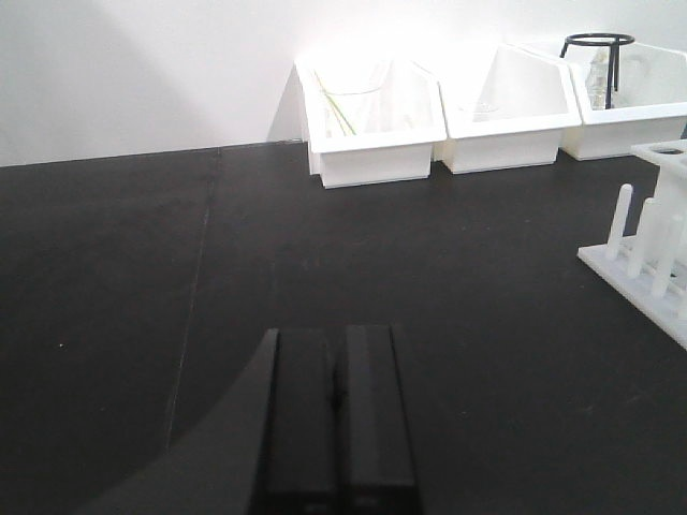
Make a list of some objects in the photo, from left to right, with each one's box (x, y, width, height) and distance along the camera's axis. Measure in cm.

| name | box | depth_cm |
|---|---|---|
| white plastic bin | [296, 55, 149, 133] | 78.1 |
| clear plastic cup | [313, 60, 78, 77] | 77.6 |
| white plastic bin | [418, 44, 163, 130] | 75.7 |
| white plastic bin | [520, 36, 167, 124] | 68.8 |
| black wire ring stand | [559, 32, 76, 77] | 72.9 |
| clear plastic bottle | [585, 47, 24, 64] | 68.1 |

